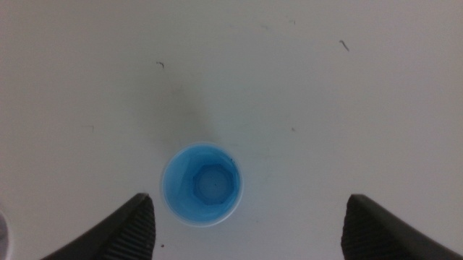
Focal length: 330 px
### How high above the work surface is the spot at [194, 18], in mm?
0 millimeters

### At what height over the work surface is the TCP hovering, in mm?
231 millimeters

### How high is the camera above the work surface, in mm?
354 millimeters

